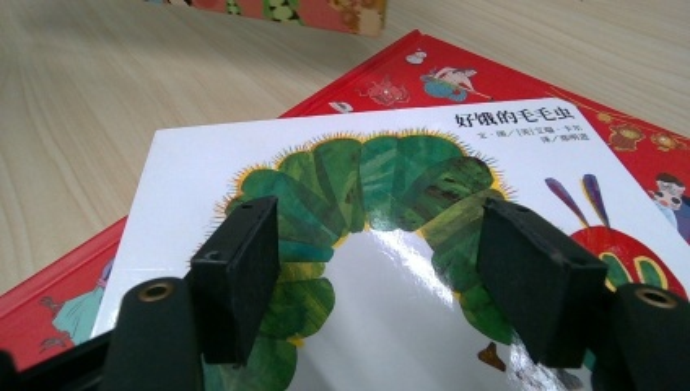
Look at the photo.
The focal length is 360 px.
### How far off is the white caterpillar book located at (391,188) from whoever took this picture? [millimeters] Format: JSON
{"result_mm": 126}

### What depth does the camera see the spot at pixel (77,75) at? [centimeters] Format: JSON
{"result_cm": 21.9}

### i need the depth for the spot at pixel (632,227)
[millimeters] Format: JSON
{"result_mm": 118}

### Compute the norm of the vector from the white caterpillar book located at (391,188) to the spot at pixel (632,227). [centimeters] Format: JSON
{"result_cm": 8.1}

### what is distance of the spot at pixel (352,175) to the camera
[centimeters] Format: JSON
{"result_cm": 12.9}

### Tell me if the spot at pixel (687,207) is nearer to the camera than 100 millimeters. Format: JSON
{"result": false}

